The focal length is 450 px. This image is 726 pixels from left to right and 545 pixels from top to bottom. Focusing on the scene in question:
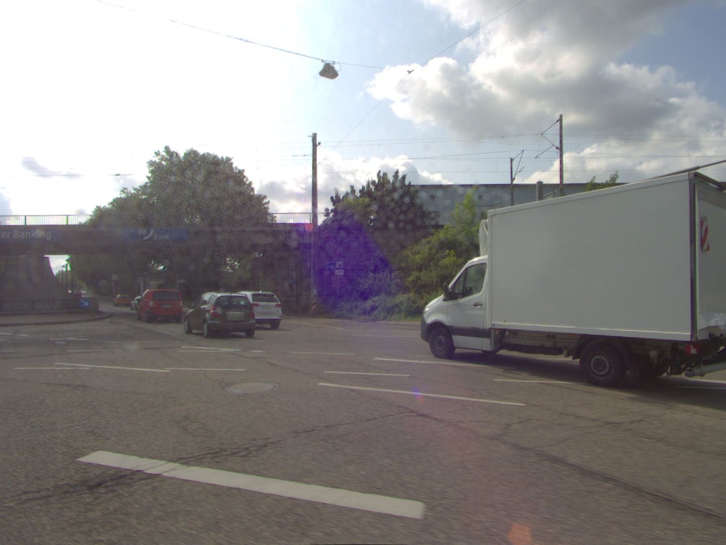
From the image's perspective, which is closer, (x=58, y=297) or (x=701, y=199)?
(x=701, y=199)

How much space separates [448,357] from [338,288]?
74.5 ft

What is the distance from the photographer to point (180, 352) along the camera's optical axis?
40.4ft

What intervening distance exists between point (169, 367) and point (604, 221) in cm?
861

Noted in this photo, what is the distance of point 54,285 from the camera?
117 ft

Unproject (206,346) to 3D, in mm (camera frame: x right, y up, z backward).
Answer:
(-4897, -2236, -13817)

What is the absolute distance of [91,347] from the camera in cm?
1409

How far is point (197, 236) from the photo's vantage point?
3516 centimetres

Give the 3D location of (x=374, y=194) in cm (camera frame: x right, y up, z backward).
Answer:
(137, 945, -5614)

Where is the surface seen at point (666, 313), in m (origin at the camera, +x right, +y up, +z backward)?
(4.31, -0.56, -6.40)

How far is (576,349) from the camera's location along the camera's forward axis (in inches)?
317

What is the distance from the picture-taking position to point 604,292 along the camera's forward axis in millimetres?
7091

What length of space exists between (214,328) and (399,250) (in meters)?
20.6

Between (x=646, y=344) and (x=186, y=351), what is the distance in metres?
10.9

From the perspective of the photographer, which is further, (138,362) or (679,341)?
(138,362)

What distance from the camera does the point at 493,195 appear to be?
6071 centimetres

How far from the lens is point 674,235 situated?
20.9ft

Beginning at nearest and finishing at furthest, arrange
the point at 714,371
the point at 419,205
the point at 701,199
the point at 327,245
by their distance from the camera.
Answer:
the point at 701,199, the point at 714,371, the point at 327,245, the point at 419,205

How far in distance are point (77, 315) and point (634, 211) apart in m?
37.8

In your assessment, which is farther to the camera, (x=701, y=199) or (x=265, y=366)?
(x=265, y=366)

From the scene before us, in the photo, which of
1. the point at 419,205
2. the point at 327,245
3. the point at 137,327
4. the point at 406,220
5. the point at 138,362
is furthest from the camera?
the point at 419,205

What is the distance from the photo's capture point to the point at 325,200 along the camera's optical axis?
55860mm

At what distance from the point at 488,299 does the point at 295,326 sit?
17508 mm
